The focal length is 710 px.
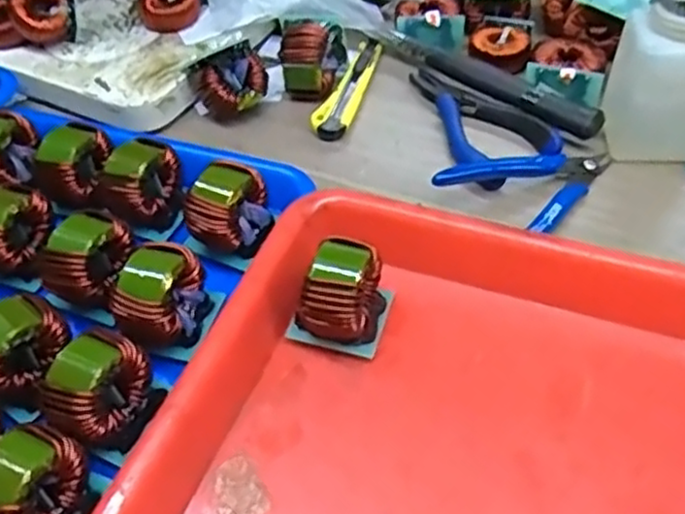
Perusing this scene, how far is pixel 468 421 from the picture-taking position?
0.341 metres

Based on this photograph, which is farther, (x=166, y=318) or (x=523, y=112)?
(x=523, y=112)

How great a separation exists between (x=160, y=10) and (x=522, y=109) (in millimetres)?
280

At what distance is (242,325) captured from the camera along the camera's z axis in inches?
13.60

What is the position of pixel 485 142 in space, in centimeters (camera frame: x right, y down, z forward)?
(10.0, -8.0, 49.7)

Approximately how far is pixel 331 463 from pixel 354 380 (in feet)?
0.149

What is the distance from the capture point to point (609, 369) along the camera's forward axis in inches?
14.00

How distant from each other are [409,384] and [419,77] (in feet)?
0.859

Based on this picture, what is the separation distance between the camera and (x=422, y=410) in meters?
0.346

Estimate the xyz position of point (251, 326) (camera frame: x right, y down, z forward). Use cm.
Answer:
(-4.5, 3.4, 35.3)

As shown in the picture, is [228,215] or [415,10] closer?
[228,215]

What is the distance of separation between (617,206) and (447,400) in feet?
0.587

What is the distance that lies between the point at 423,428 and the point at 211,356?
0.106 metres

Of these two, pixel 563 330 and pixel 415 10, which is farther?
pixel 415 10

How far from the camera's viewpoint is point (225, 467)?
1.074 ft

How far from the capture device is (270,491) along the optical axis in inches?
12.63

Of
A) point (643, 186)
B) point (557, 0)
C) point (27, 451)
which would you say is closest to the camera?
point (27, 451)

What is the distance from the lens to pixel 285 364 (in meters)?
0.364

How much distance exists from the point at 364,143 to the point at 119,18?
0.236m

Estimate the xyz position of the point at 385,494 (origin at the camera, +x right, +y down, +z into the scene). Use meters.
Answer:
(0.019, 0.106, 0.318)

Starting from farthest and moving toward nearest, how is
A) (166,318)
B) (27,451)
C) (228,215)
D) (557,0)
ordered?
1. (557,0)
2. (228,215)
3. (166,318)
4. (27,451)

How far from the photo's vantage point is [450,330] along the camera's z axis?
376 millimetres

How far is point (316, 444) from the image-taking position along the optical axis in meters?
0.336
